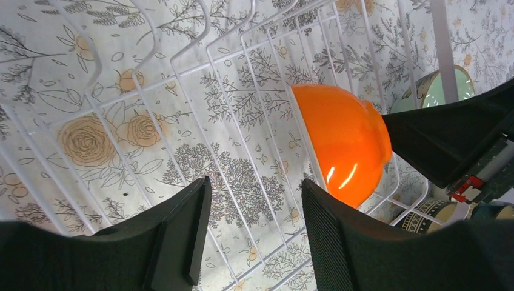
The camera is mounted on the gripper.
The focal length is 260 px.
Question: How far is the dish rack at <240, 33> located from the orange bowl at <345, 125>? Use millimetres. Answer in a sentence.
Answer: From the dish rack at <240, 33> to the orange bowl at <345, 125> it is 130 mm.

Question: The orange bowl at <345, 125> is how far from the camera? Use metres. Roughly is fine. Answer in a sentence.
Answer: The orange bowl at <345, 125> is at a depth of 0.19 m.

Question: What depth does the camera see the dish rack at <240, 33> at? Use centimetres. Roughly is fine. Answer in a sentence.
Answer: The dish rack at <240, 33> sits 24 cm from the camera.

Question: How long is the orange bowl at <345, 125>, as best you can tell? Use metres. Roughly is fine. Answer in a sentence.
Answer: Taking its longest dimension, the orange bowl at <345, 125> measures about 0.09 m.

